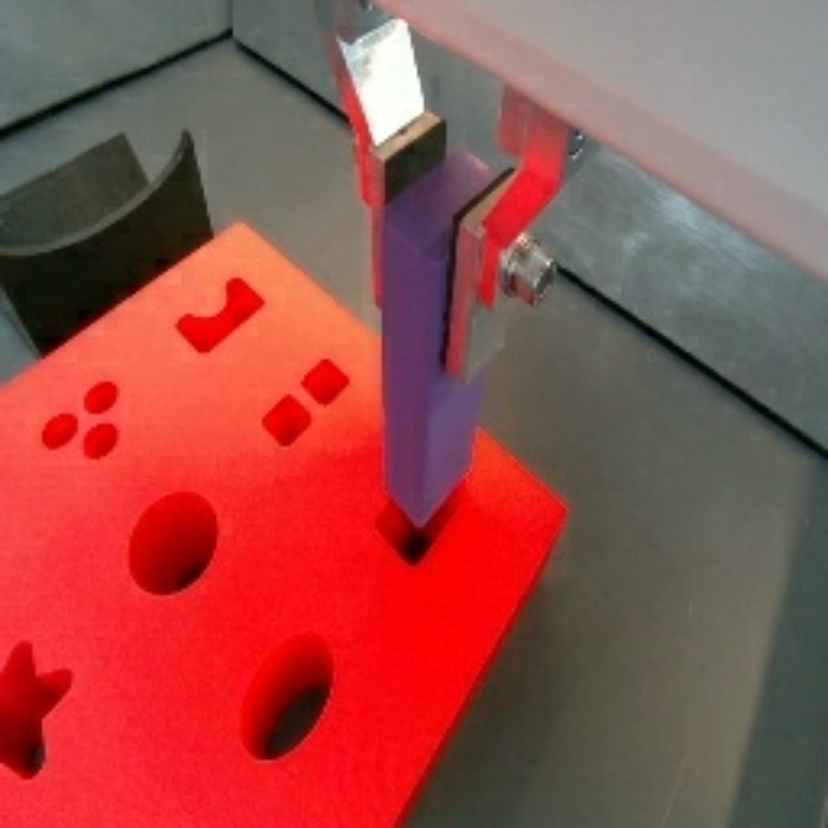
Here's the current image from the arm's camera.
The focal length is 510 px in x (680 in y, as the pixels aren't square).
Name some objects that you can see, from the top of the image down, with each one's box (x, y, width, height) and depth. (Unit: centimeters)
black curved part: [0, 133, 213, 220]; 28.1 cm
red shape sorter block: [0, 226, 566, 602]; 19.2 cm

